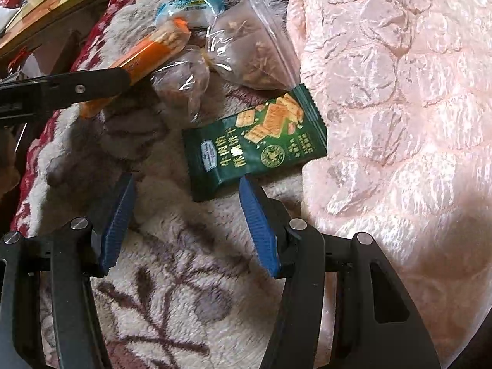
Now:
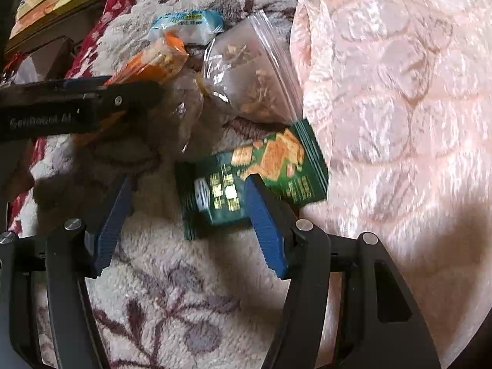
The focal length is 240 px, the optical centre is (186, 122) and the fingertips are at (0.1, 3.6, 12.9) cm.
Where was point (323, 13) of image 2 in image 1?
out of view
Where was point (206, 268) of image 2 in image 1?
[215, 226]
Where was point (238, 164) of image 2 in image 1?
[242, 126]
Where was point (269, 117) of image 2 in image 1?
[269, 84]
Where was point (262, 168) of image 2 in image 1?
[264, 128]
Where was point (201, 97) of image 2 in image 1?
[207, 70]
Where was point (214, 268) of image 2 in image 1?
[223, 227]
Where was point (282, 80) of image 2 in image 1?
[280, 51]
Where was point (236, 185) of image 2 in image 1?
[241, 144]
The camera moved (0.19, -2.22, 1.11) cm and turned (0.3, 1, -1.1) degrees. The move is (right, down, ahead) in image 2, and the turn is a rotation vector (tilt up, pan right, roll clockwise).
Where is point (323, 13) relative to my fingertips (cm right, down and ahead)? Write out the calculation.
In image 1: out of view, so can't triangulate
Estimated depth ≈ 14.2 cm
Right of the camera ≈ 10.1 cm
Down from the camera ≈ -8.0 cm
From the fingertips = (right, down, depth) - fingertips = (10.1, -8.0, 14.2) - (0.1, 3.6, 12.9) = (10.0, -11.6, 1.3) cm
Would the fingertips close on that exact spot? no
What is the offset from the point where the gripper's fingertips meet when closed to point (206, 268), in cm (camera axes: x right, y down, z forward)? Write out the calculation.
In image 1: (215, 226)
Lens distortion: too large to triangulate
Estimated depth ≈ 12.0 cm
Right of the camera ≈ 1.2 cm
Down from the camera ≈ 8.4 cm
From the fingertips = (right, down, depth) - fingertips = (1.2, 8.4, 12.0) - (0.1, 3.6, 12.9) = (1.1, 4.8, -0.9) cm
Would the fingertips close on that exact spot? no
